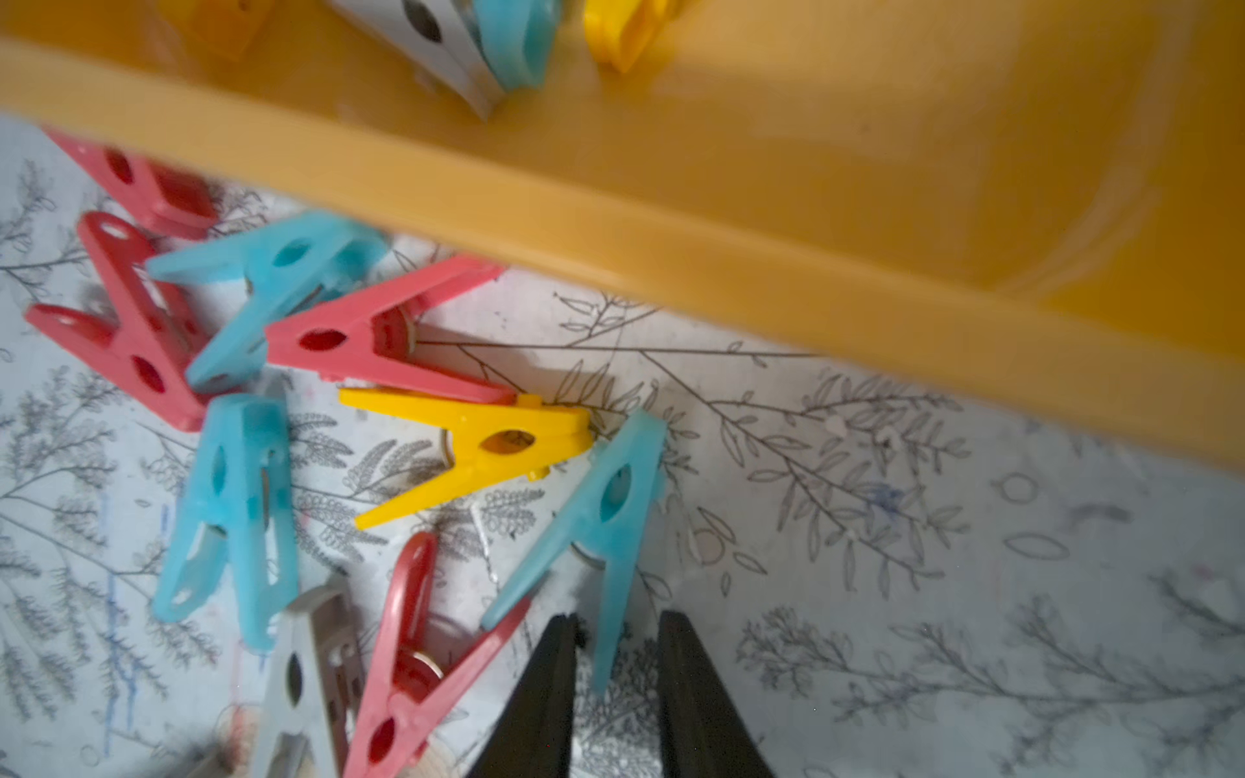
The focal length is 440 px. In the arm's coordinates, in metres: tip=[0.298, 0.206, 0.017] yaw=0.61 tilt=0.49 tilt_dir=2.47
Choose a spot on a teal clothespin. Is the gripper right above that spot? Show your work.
Teal clothespin: at (599, 512)
Going straight down, the gripper lands at: (621, 629)
Gap right in the image ≈ -0.004 m
Gap up in the image ≈ 0.026 m
Image right, in the arm's axes = (cos(yaw), sin(yaw)) = (cos(0.61), sin(0.61)) = (0.820, 0.573)
Image up, in the arm's axes = (-sin(yaw), cos(yaw)) = (-0.573, 0.820)
Move = gap right × image right + gap up × image up = -0.004 × (0.820, 0.573) + 0.026 × (-0.573, 0.820) = (-0.018, 0.019) m
Target = tip + move = (0.298, 0.206) + (-0.018, 0.019) = (0.280, 0.225) m
Distance to move = √((-0.018)² + 0.019²) = 0.026 m
Lined up (within 0.02 m)? 0.026 ≥ 0.02, so no
